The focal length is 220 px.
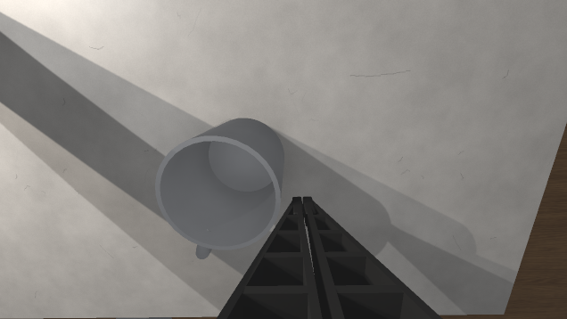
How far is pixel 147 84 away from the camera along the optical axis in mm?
197

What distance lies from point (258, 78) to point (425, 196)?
7.95 inches

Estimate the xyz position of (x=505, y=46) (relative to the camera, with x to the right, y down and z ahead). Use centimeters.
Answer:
(18.3, -9.3, 17.9)

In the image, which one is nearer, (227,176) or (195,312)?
(227,176)

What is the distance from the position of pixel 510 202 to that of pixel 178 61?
0.35 metres

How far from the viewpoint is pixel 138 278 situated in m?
0.27

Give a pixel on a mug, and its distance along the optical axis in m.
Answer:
[223, 185], 0.216 m

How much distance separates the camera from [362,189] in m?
0.22

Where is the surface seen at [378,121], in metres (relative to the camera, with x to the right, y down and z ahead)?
(0.088, -0.035, 0.201)

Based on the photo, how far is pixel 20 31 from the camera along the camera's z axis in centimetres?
18.7

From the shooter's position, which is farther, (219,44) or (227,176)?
(227,176)

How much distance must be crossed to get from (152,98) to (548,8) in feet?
1.10

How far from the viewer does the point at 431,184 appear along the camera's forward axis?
0.22 meters

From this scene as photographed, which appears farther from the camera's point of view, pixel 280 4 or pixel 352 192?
pixel 352 192

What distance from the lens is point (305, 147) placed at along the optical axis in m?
0.21

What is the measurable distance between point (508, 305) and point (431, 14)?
1.96m

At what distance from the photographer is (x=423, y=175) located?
21.5cm

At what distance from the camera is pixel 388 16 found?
0.17 meters
